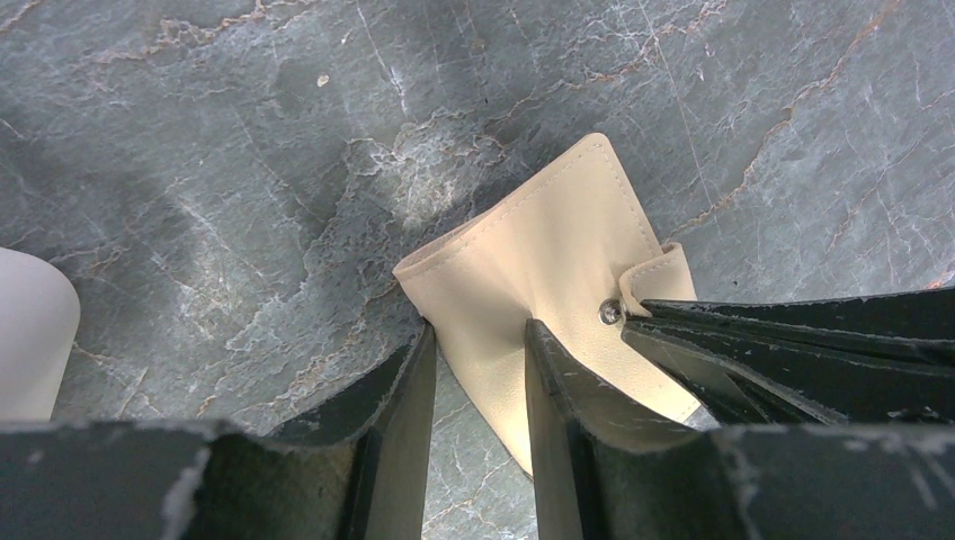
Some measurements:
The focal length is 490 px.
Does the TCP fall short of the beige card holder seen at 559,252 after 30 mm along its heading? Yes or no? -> no
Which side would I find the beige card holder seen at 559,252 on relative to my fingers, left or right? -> right
